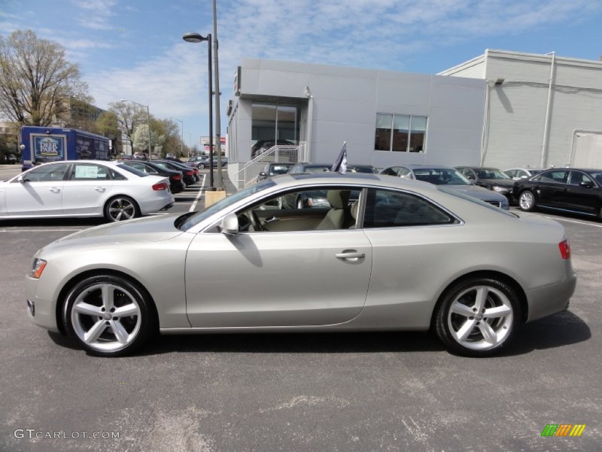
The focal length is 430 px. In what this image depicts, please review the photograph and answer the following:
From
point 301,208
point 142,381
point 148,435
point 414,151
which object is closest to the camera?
point 148,435

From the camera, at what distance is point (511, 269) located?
3.41 meters

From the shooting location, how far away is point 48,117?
167 ft

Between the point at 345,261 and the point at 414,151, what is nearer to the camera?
the point at 345,261

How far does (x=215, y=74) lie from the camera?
50.1 feet

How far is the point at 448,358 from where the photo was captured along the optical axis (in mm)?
3533

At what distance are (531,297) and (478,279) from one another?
0.49 metres

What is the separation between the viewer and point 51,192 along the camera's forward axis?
31.1ft

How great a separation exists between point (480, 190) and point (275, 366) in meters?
7.47

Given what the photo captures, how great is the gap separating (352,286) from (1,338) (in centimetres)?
314

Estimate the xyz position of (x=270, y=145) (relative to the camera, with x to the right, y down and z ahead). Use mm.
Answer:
(-1690, -4394, 23281)

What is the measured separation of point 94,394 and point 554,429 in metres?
3.01

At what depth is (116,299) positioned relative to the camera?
11.2 ft

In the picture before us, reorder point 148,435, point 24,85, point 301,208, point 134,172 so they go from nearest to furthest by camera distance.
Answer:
point 148,435, point 301,208, point 134,172, point 24,85

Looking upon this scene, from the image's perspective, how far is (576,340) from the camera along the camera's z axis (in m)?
3.92

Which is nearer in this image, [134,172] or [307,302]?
[307,302]

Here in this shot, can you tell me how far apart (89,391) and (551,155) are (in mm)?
28675

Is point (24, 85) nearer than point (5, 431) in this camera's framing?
No

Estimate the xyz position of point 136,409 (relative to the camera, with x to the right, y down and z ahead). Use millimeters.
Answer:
(-1074, 1197, 2779)

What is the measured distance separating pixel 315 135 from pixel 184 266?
19834 mm

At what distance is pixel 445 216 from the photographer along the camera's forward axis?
355cm

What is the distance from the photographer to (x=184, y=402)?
2855mm

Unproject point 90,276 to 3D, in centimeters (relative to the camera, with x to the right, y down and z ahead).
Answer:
(-165, 39, 333)
